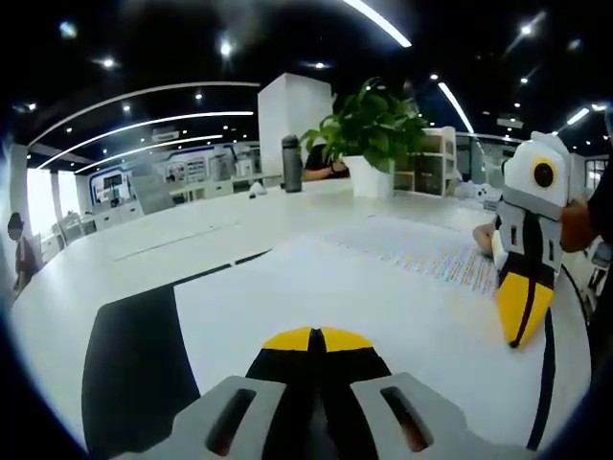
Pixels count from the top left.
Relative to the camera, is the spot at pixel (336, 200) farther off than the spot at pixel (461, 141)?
No.
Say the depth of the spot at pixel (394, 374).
Approximately 82 mm.
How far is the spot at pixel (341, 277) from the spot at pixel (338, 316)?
Approximately 52 mm.
